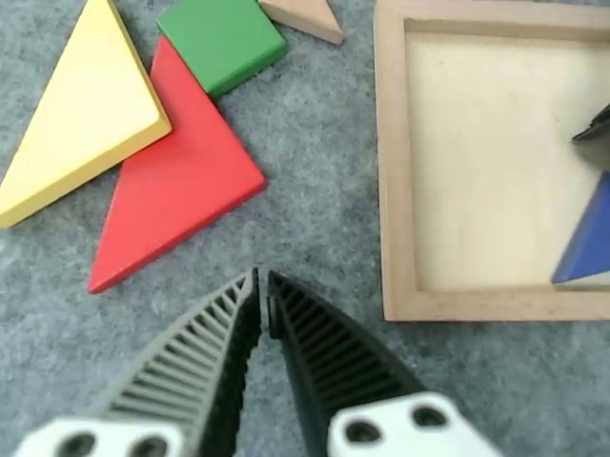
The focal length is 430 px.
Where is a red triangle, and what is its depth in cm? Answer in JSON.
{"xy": [193, 175], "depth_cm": 14.7}
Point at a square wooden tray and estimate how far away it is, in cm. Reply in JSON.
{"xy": [488, 85], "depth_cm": 16.9}
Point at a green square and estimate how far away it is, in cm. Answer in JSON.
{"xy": [227, 40], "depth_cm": 15.6}
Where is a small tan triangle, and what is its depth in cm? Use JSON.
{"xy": [310, 16], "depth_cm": 16.6}
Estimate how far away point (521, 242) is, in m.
0.16
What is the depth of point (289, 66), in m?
0.17
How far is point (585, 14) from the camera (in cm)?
17.8
